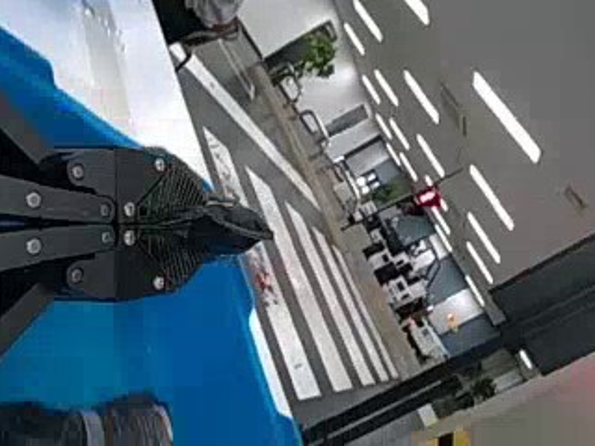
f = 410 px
Which one is more distant from the lens: the spot at pixel (536, 257) or the spot at pixel (268, 203)?
The spot at pixel (536, 257)
Tell me the distance between the camera and the spot at pixel (253, 285). (Unit: feet)
Roughly 8.8 ft
10 ft: is the spot at pixel (413, 171) farther than that from the camera? Yes or no?
Yes
Tell me how far into the scene the spot at pixel (354, 259) sits, measured from the camera. (Unit: feet)
Roughly 23.7 ft
Judging from the image, how far is the spot at pixel (354, 259) from the spot at pixel (333, 175)? (Unit: feet)
Roughly 5.8 ft
I need to know: is the spot at pixel (333, 175) nearer the camera than the spot at pixel (555, 99) is? Yes or no?
No
What is the Euclidean distance between the spot at pixel (536, 257) and the spot at pixel (268, 203)? (Unit: feet)
Roughly 13.4 ft
